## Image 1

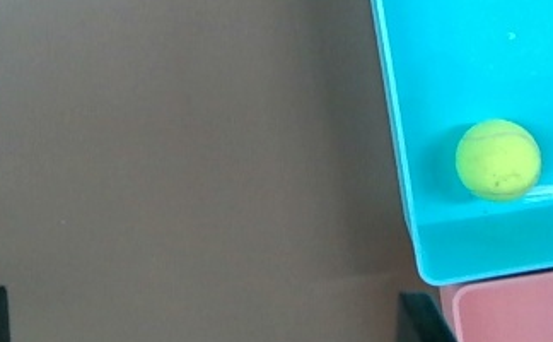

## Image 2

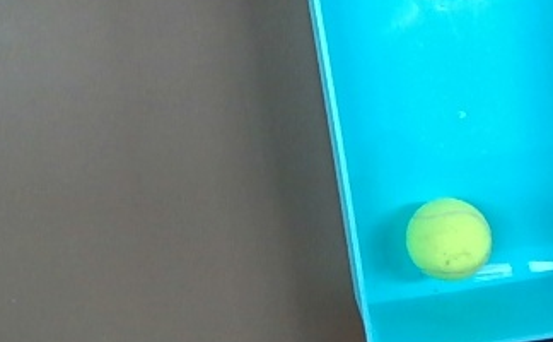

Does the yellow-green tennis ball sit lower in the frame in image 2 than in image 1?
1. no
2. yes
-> 2
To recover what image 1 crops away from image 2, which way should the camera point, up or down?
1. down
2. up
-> 2
